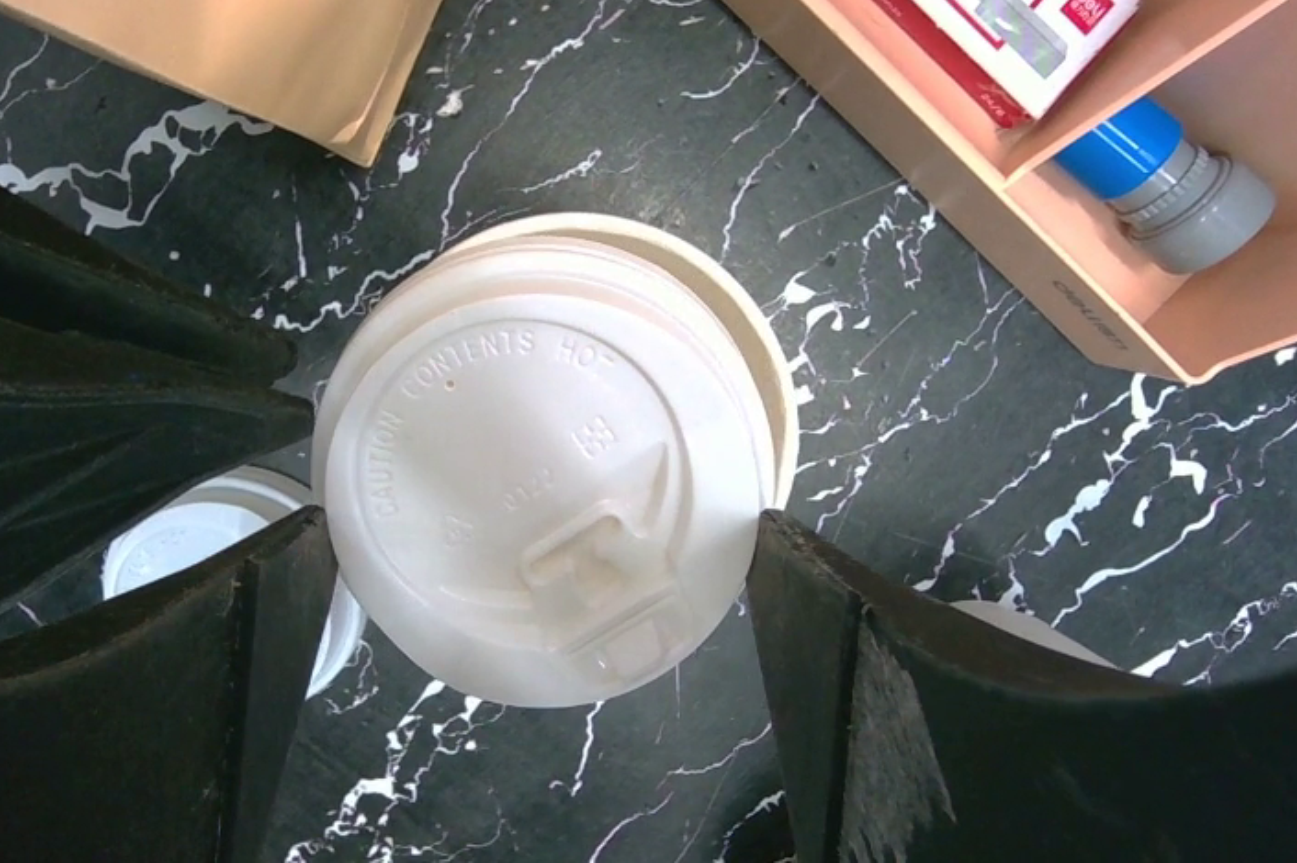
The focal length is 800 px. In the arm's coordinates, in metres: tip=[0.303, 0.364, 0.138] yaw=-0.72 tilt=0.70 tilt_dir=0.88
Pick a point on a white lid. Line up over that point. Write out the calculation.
White lid: at (541, 448)
Spot straight below the gripper: (536, 524)
Offset right in the image: about 0.002 m
Offset up in the image: about 0.016 m
Image right, in the arm's axes = (cos(yaw), sin(yaw)) = (cos(-0.72), sin(-0.72)) = (0.752, -0.659)
Image up, in the arm's axes = (-sin(yaw), cos(yaw)) = (0.659, 0.752)
Move = offset right * image right + offset up * image up = 0.002 * (0.752, -0.659) + 0.016 * (0.659, 0.752) = (0.012, 0.011) m
Target = tip + move = (0.303, 0.364) + (0.012, 0.011) = (0.315, 0.375) m
Distance to move = sqrt(0.012^2 + 0.011^2) = 0.016 m
Lined up to begin with (within 0.02 m)? 0.016 < 0.02, so yes
